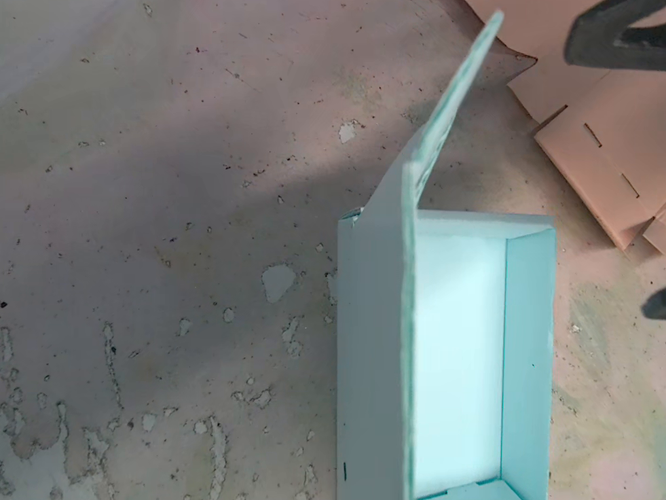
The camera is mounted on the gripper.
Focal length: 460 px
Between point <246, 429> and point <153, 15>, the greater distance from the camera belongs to point <153, 15>.
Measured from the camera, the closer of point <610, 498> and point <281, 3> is point <610, 498>.
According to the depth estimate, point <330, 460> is 257 millimetres from the camera.
